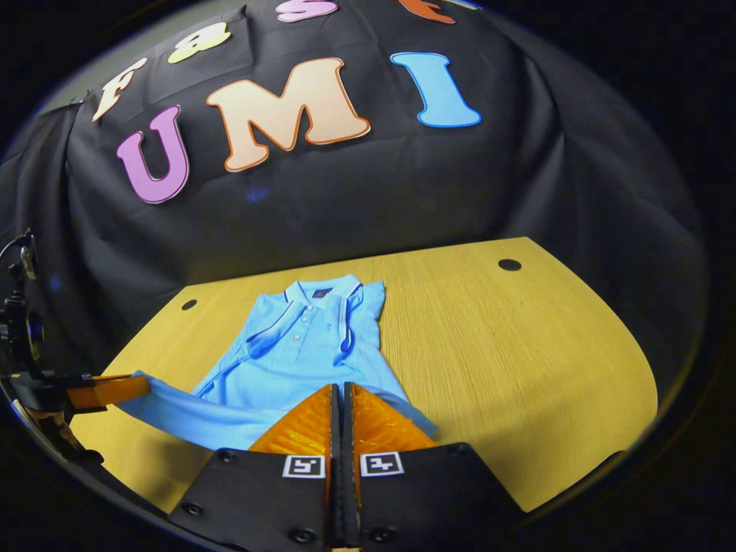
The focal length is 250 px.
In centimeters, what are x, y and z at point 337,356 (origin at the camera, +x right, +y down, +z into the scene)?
(-4.1, 13.0, 33.2)

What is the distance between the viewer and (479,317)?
1.234 ft

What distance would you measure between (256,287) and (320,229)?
0.241 m

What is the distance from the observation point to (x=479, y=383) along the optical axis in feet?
0.876

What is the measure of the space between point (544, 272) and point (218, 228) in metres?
0.821

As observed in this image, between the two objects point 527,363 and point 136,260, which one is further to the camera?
point 136,260

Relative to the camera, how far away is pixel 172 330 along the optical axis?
459 mm

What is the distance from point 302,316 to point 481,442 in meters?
0.380

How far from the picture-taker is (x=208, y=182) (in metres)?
0.480

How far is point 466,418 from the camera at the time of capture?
0.226 m

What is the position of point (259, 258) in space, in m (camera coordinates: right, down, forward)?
(-0.302, -0.057, 0.638)

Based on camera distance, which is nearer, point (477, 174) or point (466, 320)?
point (466, 320)

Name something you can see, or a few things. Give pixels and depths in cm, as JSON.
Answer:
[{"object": "table", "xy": [524, 345], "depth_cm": 30.2}, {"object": "shirt", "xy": [300, 345], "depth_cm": 37.3}]

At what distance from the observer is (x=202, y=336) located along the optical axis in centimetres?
42.7

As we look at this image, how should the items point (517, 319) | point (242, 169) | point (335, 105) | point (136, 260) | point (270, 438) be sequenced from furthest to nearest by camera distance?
point (136, 260) > point (242, 169) > point (335, 105) > point (517, 319) > point (270, 438)

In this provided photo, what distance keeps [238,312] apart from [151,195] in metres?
0.464

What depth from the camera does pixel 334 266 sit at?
0.634 metres

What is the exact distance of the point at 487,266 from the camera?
510 millimetres
